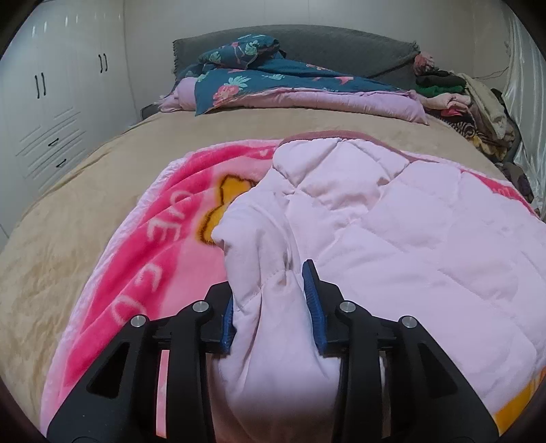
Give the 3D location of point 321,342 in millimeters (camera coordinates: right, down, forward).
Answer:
(17, 45, 64)

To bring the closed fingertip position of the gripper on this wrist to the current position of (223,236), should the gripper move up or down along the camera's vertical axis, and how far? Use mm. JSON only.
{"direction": "up", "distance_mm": 24}

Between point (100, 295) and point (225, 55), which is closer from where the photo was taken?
point (100, 295)

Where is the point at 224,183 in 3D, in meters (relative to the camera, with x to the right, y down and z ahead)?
(-0.080, -0.055, 0.339)

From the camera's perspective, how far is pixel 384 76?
125.9cm

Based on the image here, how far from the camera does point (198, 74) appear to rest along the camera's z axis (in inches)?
41.69

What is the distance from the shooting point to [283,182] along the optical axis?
0.190 m

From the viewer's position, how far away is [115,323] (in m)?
0.150

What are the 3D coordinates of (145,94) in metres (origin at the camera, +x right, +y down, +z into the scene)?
(-1.441, -1.383, 1.747)

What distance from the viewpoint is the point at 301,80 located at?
2.932 ft

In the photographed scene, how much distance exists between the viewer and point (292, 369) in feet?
0.224

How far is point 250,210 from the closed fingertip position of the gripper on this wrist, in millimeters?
42

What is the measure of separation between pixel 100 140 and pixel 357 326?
7.917 ft

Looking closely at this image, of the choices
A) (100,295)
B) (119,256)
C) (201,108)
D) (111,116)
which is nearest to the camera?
(100,295)

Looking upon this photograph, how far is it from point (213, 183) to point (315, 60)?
158.6 cm

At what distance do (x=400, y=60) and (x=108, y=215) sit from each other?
207.7 centimetres

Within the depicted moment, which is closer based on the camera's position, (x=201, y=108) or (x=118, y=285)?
(x=118, y=285)

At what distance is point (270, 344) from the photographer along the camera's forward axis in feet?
0.257

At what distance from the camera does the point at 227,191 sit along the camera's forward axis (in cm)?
32.6

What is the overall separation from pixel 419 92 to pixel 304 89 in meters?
1.170

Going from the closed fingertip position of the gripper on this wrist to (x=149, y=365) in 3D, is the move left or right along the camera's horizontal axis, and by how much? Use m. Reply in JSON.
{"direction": "left", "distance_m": 0.042}

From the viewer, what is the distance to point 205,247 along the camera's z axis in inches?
9.41

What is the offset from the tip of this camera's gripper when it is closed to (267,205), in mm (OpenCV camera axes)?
(-3, -43, 19)

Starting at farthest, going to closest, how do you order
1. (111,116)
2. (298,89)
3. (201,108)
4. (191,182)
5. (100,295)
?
1. (111,116)
2. (201,108)
3. (298,89)
4. (191,182)
5. (100,295)

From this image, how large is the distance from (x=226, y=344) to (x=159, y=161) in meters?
0.573

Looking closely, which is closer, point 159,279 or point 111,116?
point 159,279

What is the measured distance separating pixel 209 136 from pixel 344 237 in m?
0.607
